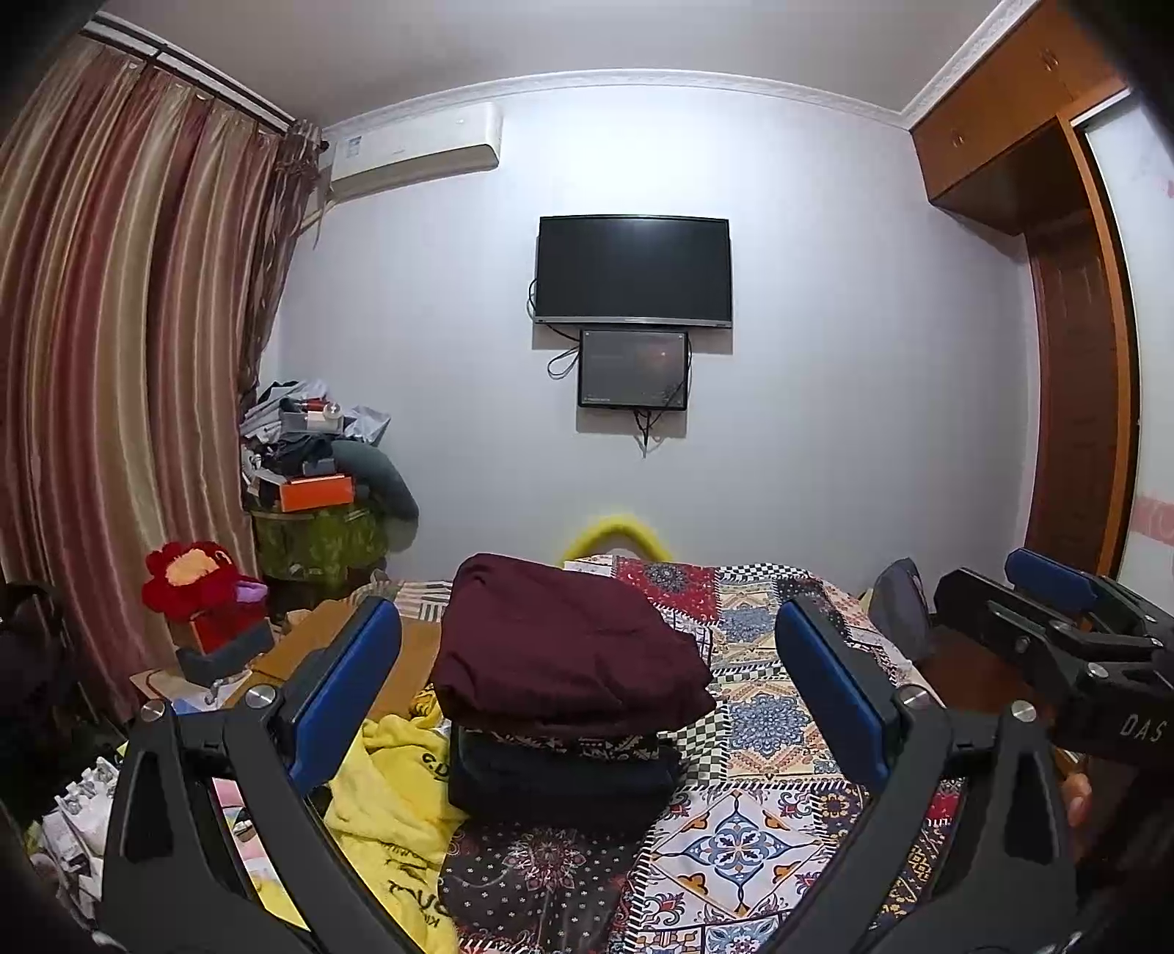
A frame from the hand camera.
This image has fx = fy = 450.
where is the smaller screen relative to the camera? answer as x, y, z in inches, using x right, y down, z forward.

(6.2, -14.5, 61.7)

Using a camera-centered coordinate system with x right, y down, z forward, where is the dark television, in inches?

(6.4, -29.4, 59.9)

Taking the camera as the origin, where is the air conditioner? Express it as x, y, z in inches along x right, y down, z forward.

(-29.0, -53.9, 57.0)

